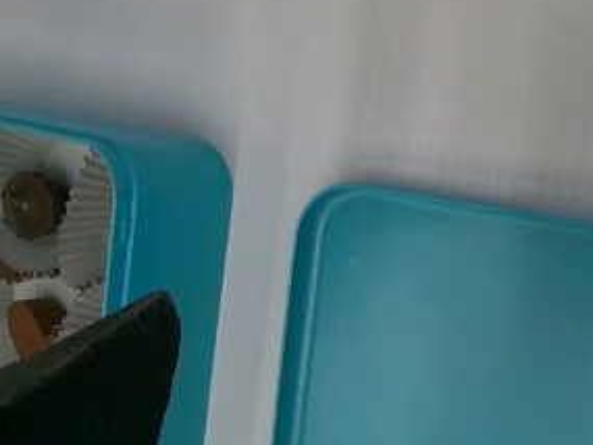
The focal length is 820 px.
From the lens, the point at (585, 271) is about 25.7 centimetres away.
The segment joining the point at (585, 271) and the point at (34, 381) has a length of 19.6 centimetres.
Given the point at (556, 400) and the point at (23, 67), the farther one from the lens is the point at (23, 67).
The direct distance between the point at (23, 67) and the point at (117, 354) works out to 31.4 centimetres.
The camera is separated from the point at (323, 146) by 31.5 centimetres.
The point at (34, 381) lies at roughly 10.9 centimetres from the camera.
